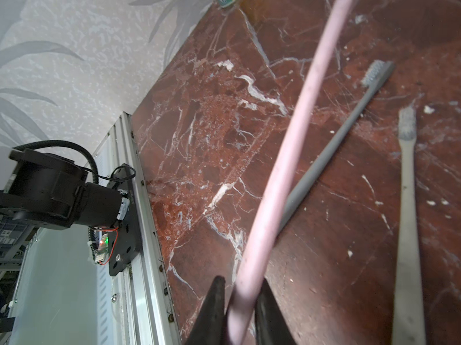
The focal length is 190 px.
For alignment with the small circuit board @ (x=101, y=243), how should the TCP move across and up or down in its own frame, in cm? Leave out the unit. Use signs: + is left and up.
(+23.8, -16.3)

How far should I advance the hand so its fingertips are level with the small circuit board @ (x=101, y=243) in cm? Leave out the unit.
18.6

